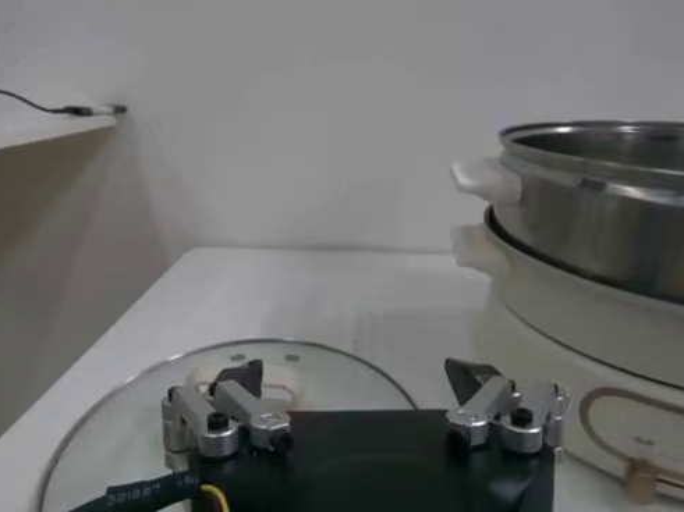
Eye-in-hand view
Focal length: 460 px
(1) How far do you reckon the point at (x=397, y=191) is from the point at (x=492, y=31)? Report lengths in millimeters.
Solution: 246 mm.
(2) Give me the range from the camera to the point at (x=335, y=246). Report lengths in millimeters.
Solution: 736 mm.
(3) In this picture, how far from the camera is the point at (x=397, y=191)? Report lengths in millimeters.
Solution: 696 mm.
